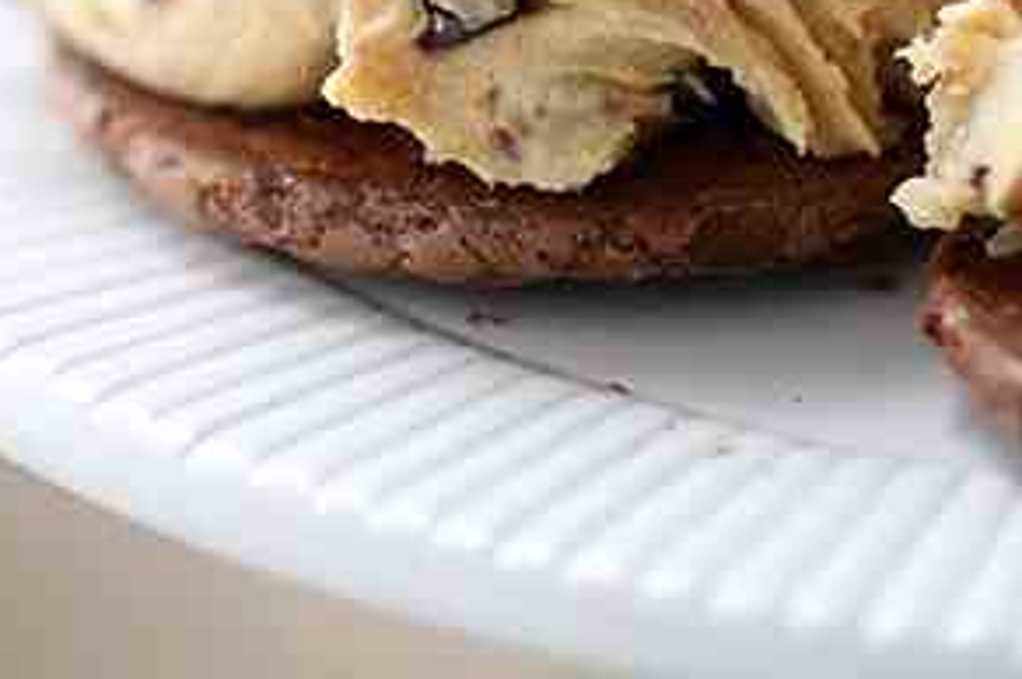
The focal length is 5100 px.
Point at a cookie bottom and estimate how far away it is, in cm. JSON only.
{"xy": [460, 215], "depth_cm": 34.9}
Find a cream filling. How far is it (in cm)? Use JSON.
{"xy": [470, 12], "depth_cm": 34.7}
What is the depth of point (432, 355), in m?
0.347
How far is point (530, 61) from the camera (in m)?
0.346
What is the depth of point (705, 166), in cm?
35.3
